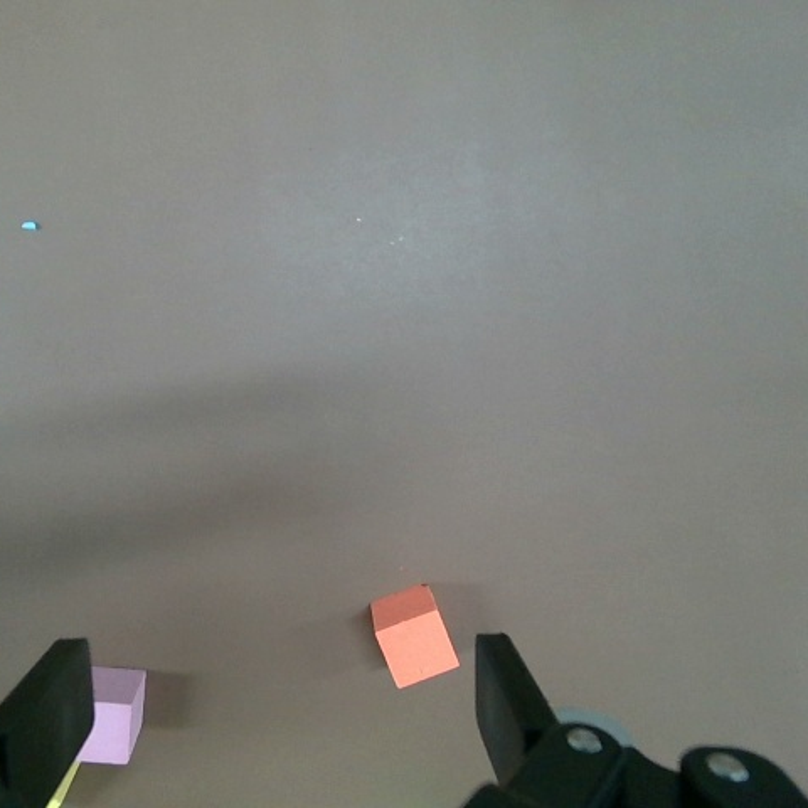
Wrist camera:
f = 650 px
<question>Width of the loose orange cube at [413, 637] please.
A) 12 cm
B) 6 cm</question>
<answer>B</answer>
<question>Please tell me the depth of the loose orange cube at [413, 637] as seen from the camera.
A) 107 cm
B) 367 cm
C) 58 cm
D) 198 cm</question>
<answer>C</answer>
